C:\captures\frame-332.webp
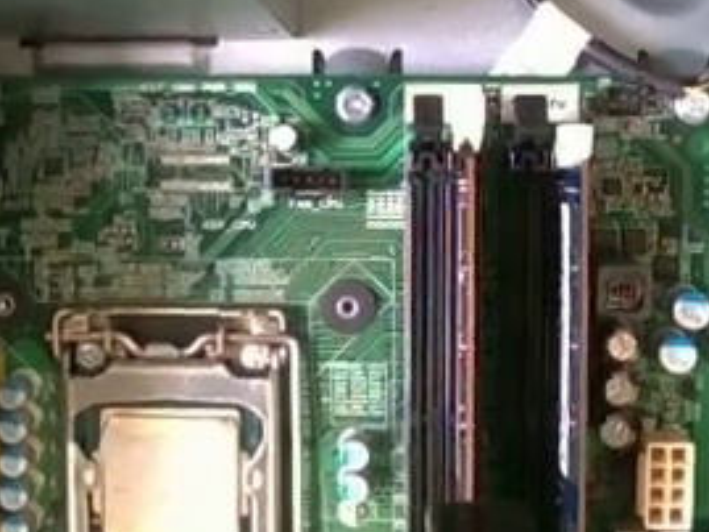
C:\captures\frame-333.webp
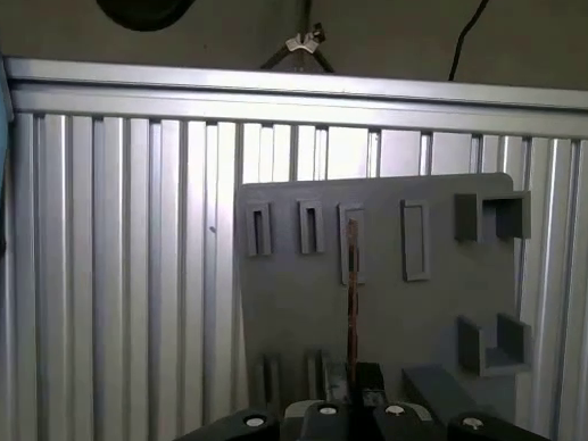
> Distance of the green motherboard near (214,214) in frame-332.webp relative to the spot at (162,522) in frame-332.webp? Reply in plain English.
0.067 metres or so.
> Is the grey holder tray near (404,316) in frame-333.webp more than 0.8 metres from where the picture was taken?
No
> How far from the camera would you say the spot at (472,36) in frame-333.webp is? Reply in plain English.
About 1.148 metres.
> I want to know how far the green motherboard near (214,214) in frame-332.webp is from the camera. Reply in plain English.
It's about 0.226 metres away.
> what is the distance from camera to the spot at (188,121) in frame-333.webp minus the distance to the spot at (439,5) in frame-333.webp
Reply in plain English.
Roughly -0.805 metres.
